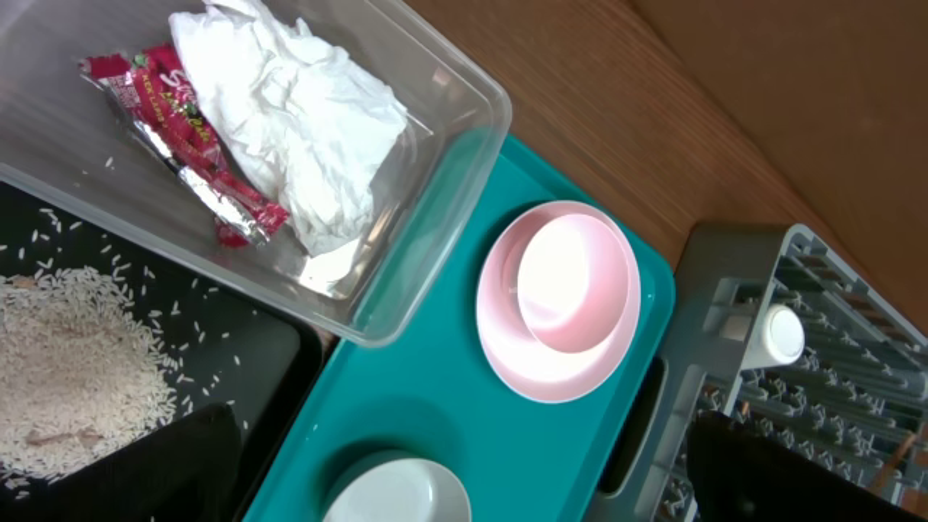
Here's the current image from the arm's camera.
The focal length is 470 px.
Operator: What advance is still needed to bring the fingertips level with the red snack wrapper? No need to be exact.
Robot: ~0.22 meters
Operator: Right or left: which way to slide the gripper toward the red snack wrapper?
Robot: Left
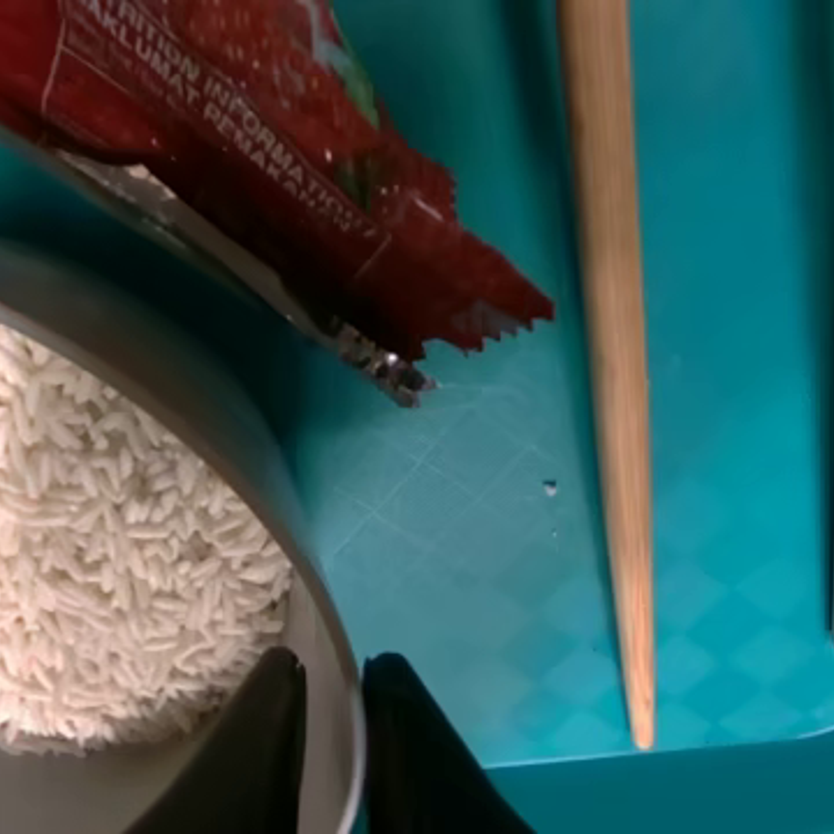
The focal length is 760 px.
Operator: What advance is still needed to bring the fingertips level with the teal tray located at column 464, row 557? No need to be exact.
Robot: ~0.04 meters
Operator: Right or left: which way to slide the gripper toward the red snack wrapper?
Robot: Left
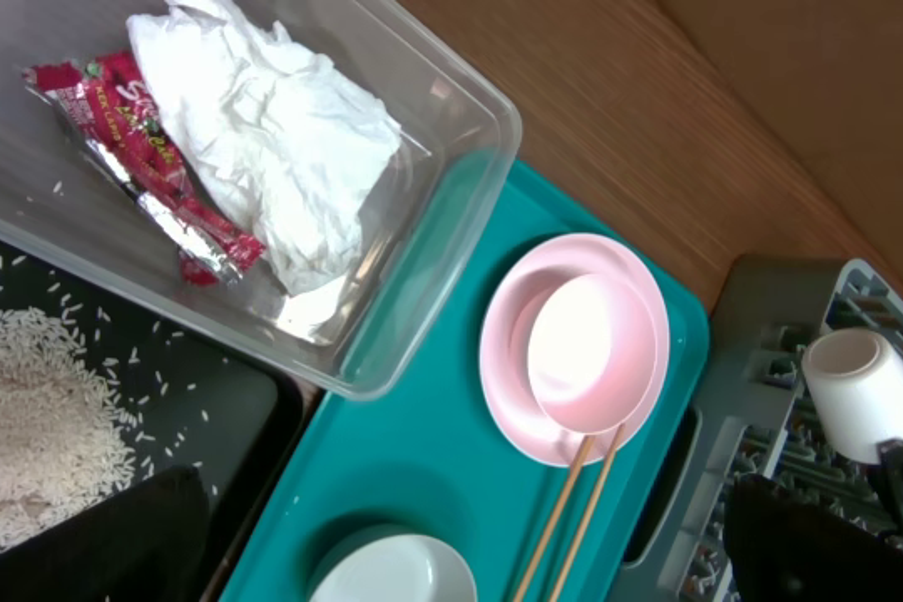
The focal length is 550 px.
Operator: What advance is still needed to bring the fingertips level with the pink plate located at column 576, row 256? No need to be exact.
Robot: ~0.34 meters
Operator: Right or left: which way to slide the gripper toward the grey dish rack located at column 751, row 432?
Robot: Right
